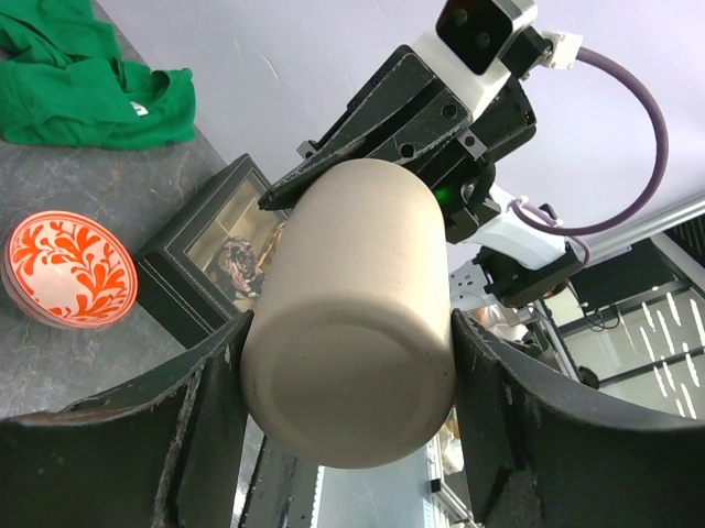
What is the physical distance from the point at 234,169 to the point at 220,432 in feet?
2.080

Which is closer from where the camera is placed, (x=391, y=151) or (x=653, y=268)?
(x=391, y=151)

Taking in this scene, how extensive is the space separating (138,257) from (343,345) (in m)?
0.427

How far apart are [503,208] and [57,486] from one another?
43.7 centimetres

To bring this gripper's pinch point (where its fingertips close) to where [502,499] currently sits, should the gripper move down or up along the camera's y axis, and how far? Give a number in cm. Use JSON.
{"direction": "down", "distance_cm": 3.1}

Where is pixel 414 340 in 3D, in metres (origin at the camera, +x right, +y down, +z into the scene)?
(0.014, 0.019, 0.111)

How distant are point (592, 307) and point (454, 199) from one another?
88.8cm

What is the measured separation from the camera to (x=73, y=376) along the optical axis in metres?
0.397

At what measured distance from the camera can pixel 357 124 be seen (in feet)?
0.759

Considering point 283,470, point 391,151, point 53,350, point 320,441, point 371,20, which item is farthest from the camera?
point 371,20

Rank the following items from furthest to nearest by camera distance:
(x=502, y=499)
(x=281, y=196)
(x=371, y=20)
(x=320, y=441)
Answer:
(x=371, y=20)
(x=281, y=196)
(x=320, y=441)
(x=502, y=499)

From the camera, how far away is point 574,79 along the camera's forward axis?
732 mm

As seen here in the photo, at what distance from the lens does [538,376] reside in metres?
0.087

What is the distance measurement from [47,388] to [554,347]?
1.107 metres

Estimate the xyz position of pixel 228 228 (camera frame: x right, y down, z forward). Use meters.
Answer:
(-0.182, -0.052, 0.605)

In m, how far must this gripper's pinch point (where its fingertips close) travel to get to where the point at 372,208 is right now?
0.039

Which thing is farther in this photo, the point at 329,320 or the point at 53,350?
the point at 53,350

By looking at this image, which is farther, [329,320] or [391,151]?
[391,151]

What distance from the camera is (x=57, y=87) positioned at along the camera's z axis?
48.0 cm

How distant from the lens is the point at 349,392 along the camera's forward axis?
11.7 cm

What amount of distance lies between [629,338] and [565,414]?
4.993m

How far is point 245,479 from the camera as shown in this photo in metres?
0.521

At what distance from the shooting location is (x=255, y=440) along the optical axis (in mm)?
565

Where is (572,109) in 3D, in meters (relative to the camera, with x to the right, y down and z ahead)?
(0.378, -0.277, 0.757)

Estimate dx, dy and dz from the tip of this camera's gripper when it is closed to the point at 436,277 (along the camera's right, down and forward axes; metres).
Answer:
(0.026, -0.015, -0.013)

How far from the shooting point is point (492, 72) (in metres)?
0.245

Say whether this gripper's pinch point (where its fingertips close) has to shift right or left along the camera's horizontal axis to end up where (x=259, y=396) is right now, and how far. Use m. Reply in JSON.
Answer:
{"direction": "left", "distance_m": 0.026}
